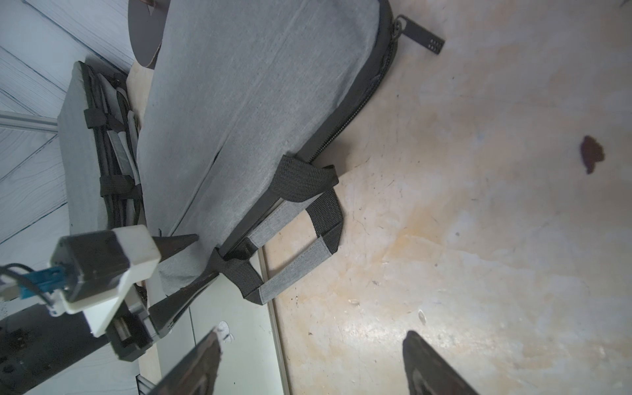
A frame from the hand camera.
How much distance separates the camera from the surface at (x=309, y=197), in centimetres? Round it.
Approximately 18 centimetres.
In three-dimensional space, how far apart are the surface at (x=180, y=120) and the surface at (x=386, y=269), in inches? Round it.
Approximately 11 inches.
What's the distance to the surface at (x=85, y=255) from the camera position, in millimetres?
Approximately 137 millimetres.
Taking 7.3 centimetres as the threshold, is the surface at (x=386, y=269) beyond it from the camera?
Yes.
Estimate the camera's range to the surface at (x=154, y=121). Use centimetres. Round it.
Approximately 34 centimetres.
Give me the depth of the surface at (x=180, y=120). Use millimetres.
Approximately 282 millimetres.
